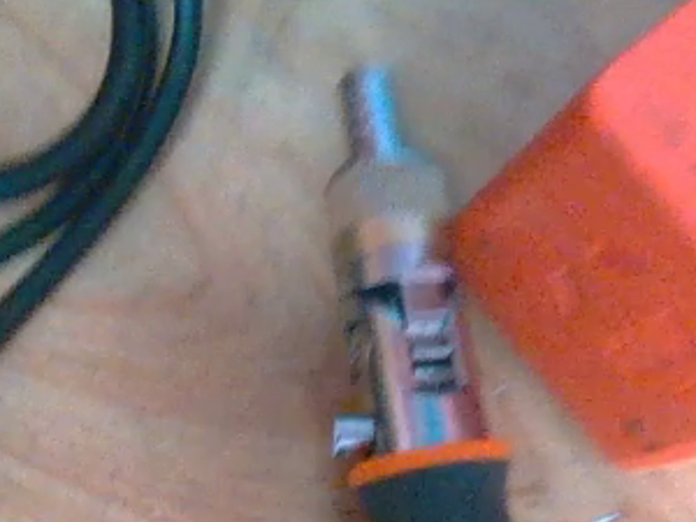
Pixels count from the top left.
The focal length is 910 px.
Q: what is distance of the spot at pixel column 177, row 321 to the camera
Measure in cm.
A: 16.0 cm
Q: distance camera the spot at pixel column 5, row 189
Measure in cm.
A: 14.9 cm
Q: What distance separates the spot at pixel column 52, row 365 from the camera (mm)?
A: 153 mm
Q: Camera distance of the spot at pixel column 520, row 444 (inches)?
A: 6.6 in
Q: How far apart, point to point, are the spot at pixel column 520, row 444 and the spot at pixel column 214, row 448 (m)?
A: 0.057 m
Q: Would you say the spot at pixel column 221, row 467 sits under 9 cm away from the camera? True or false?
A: False
